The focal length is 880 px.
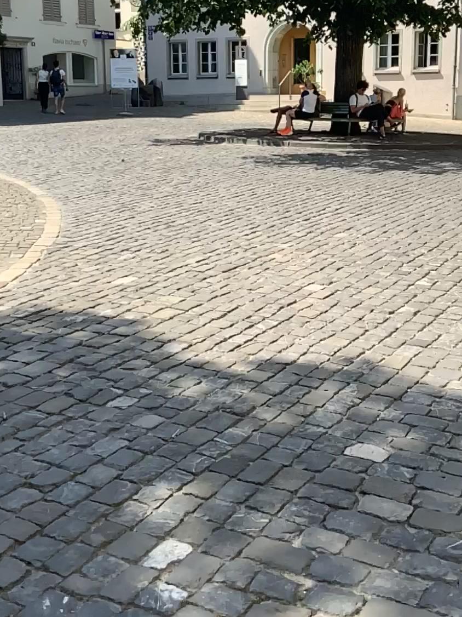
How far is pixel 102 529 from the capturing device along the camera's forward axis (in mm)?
2979

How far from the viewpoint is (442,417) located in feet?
12.5

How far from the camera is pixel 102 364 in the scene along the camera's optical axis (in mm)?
4547

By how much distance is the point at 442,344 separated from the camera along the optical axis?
475cm

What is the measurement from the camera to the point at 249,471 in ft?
11.0

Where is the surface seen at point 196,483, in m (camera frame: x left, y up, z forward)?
(0.13, -0.64, 3.27)

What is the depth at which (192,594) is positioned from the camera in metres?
2.60

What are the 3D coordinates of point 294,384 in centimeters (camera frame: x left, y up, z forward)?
(-31, -37, 421)

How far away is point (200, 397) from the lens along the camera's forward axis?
4084 millimetres

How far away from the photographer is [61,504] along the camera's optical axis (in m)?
3.14

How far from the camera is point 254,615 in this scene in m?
2.50
